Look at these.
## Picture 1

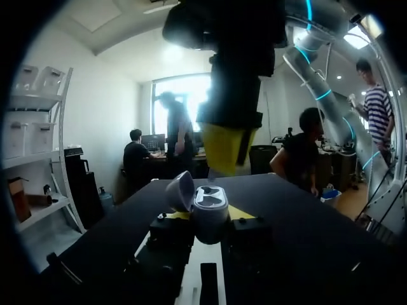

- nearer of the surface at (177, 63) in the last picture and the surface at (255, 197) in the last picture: surface at (255, 197) in the last picture
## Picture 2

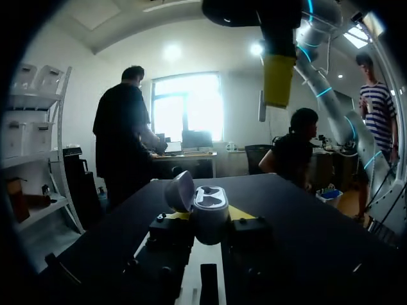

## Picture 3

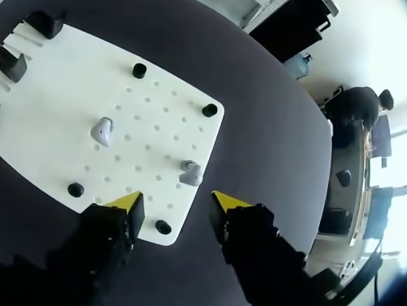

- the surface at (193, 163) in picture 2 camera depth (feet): 7.2
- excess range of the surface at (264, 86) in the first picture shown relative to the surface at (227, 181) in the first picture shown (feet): 6.3
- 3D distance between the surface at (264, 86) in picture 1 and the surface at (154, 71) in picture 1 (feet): 7.9
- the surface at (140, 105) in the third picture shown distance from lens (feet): 0.5
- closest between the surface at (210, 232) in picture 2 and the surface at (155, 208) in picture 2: surface at (210, 232) in picture 2
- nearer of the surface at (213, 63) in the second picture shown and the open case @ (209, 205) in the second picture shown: open case @ (209, 205) in the second picture shown
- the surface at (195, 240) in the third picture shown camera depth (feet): 0.5
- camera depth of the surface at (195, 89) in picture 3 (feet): 0.6
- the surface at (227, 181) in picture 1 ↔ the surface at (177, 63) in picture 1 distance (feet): 8.4
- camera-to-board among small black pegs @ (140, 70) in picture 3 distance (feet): 0.4
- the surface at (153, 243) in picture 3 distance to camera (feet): 0.5
